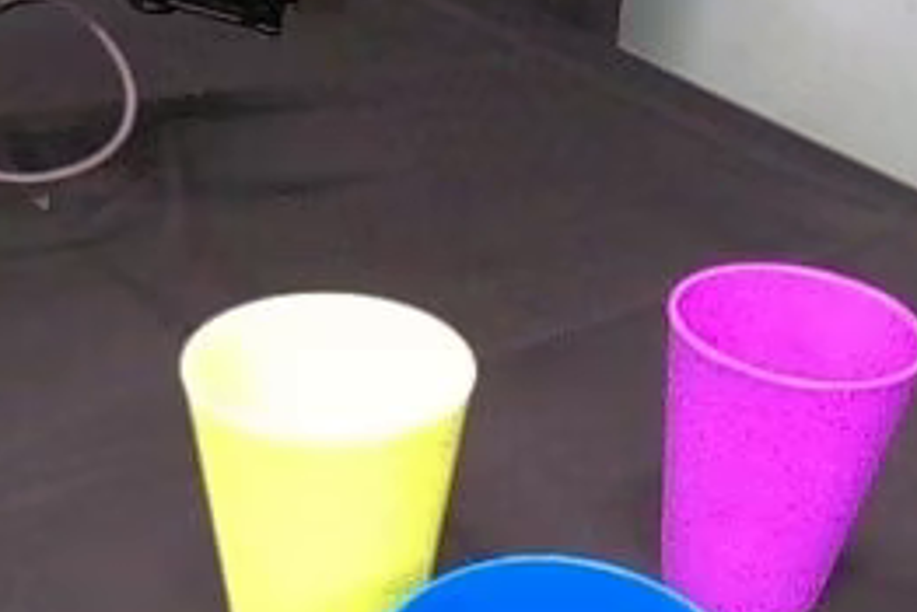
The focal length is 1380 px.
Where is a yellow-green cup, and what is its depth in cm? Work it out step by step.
Pixel: (327, 487)
Edges: (198, 468), (441, 521)
Apparent span = sqrt((441 - 198)^2 + (521 - 468)^2) = 249 px
Real span: about 5.4 cm
Depth = focal length * real span / apparent span = 1380 * 5.4 / 249 = 29.9 cm
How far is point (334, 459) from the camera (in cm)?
27.7
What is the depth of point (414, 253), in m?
0.535
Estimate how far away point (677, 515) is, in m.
0.358
